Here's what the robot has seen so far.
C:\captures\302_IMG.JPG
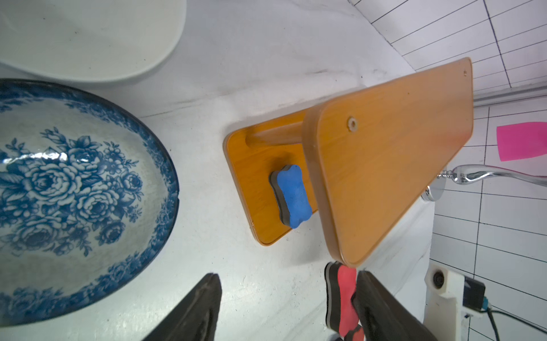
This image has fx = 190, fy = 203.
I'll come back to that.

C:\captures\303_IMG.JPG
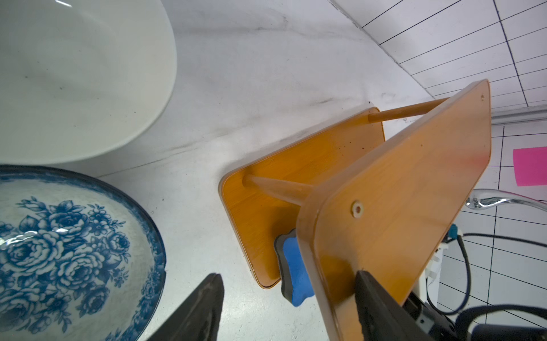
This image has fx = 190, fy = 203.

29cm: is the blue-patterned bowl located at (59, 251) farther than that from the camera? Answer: No
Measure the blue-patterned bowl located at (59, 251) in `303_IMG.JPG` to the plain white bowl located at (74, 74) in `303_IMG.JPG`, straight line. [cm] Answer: 11.5cm
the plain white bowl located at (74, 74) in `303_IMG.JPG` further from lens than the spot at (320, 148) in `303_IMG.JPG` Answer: No
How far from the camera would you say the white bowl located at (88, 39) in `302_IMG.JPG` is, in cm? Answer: Somewhere near 14.6cm.
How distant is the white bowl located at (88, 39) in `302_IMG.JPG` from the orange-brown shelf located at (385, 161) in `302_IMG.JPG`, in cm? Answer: Around 23.6cm, point to point.
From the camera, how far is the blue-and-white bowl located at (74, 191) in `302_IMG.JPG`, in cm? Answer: Roughly 13.9cm from the viewpoint.
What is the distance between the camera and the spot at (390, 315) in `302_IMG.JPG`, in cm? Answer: It's roughly 6.5cm from the lens.
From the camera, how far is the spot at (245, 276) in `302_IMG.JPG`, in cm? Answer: Depth: 23.1cm.
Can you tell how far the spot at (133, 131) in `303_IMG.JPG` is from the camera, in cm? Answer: Estimated at 10.8cm.
